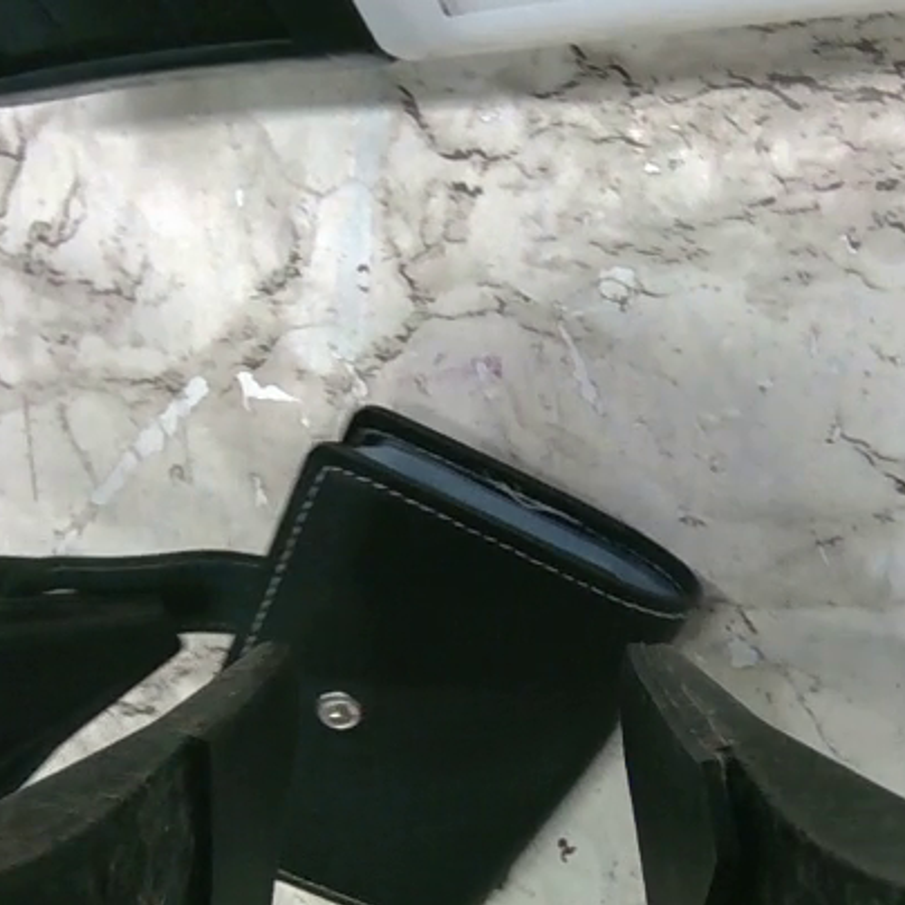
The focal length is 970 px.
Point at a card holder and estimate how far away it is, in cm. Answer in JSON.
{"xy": [462, 592], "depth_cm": 18.0}
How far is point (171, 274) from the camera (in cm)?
24.4
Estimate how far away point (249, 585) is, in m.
0.187
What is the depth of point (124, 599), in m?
0.179
